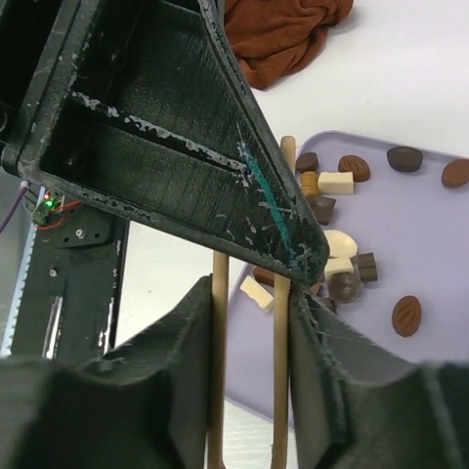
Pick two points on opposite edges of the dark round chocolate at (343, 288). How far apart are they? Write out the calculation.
Physical size ≈ 2.9 cm
Edge pixels: (328, 288), (361, 288)
Apparent size = 361 - 328 = 33 px
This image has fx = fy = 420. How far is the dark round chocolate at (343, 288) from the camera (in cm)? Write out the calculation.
Distance from the camera = focal length × physical size / apparent size = 420 × 2.9 / 33 = 36.9 cm
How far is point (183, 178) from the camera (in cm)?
11.3
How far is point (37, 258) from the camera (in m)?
0.493
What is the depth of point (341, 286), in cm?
38.1
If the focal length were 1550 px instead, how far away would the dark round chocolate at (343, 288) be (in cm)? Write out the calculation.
Distance from the camera = focal length × physical size / apparent size = 1550 × 2.9 / 33 = 136.2 cm
